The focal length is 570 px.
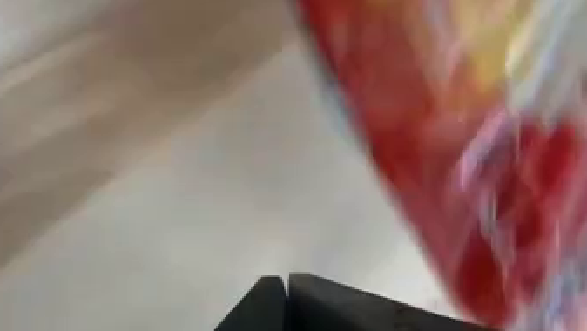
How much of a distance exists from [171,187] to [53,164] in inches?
1.03

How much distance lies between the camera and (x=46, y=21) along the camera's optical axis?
0.10 meters

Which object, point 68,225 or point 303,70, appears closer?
point 68,225

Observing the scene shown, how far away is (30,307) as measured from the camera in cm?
9.7

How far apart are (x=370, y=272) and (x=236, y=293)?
49 millimetres

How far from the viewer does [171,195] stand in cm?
11.9

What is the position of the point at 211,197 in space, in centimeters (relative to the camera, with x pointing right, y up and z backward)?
(-1.9, -0.7, -12.6)

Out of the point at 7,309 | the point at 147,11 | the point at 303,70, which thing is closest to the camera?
the point at 7,309

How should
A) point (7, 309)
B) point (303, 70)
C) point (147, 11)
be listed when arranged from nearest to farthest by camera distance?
point (7, 309)
point (147, 11)
point (303, 70)

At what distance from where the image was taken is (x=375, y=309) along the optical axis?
0.08 m

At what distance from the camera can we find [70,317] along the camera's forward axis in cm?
10.2

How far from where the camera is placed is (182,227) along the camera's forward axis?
0.395 feet

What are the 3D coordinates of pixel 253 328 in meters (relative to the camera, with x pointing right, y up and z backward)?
(-0.006, -0.023, -0.080)

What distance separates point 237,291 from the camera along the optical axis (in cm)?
13.1

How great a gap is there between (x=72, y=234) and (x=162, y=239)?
20 millimetres

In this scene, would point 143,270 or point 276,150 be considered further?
point 276,150

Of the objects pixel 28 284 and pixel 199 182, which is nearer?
pixel 28 284

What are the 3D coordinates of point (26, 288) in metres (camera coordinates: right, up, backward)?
(-0.048, -0.022, -0.096)

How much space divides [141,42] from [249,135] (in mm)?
34

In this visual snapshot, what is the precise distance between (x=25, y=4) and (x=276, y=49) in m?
0.06

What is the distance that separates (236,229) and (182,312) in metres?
0.02

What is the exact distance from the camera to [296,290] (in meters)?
0.10

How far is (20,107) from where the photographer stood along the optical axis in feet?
0.32
